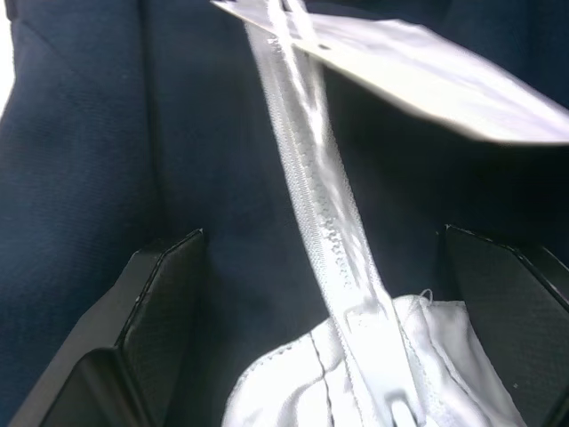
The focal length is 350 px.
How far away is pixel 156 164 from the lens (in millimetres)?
95

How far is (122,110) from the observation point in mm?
91

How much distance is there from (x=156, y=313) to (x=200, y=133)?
55 millimetres

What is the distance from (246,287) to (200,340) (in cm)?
1.8

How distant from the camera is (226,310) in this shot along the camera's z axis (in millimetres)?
94

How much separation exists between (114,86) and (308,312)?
3.11 inches

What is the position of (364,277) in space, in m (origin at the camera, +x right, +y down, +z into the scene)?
(0.020, 0.016, 0.089)

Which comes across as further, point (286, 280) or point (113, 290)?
point (286, 280)

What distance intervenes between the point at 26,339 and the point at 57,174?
1.43 inches

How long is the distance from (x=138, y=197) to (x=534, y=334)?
0.304ft

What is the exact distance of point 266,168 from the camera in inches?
3.94

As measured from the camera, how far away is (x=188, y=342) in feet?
0.276

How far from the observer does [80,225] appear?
0.257ft

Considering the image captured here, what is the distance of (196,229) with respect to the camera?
9.8 centimetres

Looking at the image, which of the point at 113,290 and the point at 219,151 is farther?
the point at 219,151

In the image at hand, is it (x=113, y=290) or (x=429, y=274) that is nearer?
(x=113, y=290)

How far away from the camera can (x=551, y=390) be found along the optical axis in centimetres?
6.3

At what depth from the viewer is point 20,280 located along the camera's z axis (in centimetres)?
7.2

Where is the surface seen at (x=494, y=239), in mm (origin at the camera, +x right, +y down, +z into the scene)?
(49, 6, 81)

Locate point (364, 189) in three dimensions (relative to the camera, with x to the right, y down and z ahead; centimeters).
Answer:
(2.3, -0.7, 9.9)

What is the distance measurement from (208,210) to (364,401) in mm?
62
